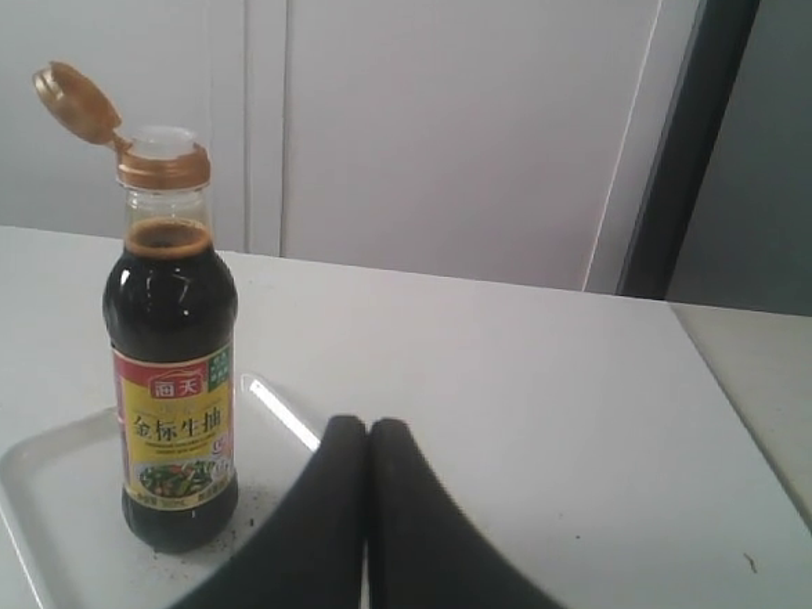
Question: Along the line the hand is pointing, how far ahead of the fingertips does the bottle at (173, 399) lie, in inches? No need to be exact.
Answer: around 8 inches

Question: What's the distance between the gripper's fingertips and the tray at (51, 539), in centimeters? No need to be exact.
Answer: around 36 centimeters

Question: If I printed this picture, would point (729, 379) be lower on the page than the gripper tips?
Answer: no

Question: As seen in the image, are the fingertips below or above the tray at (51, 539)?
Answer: above

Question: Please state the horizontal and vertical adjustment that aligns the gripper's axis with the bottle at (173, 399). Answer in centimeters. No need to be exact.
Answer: left by 10 centimeters; down by 10 centimeters

